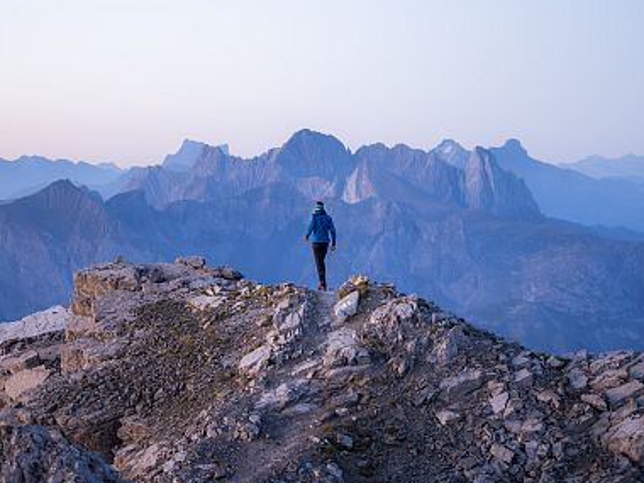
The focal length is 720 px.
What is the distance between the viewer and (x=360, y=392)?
58.0 feet

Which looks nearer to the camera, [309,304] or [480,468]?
[480,468]

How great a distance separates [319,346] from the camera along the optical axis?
19819 millimetres

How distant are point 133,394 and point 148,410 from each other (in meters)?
0.97

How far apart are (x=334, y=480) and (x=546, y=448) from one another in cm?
484

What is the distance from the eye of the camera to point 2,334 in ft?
103

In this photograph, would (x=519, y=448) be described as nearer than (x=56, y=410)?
Yes

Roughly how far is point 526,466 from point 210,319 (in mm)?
10908

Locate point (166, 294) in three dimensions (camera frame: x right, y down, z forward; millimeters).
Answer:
(-5522, 1890, 25997)

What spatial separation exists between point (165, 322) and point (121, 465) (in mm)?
6731

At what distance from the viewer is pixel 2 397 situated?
985 inches

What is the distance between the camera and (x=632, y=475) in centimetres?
1517

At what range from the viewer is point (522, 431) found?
637 inches

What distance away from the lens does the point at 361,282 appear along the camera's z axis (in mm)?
22346

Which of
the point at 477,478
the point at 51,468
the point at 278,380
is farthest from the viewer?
the point at 278,380

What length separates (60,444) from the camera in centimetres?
1199

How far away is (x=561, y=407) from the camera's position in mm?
16959

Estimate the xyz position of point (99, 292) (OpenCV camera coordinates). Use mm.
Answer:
(-8931, 2058, 29348)

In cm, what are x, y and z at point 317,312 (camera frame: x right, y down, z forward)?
(-12, 212, 2140)

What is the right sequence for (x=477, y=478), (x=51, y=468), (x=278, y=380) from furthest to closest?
1. (x=278, y=380)
2. (x=477, y=478)
3. (x=51, y=468)

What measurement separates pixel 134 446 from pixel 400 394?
6637mm

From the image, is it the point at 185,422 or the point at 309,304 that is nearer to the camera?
the point at 185,422

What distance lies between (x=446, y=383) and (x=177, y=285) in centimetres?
1249
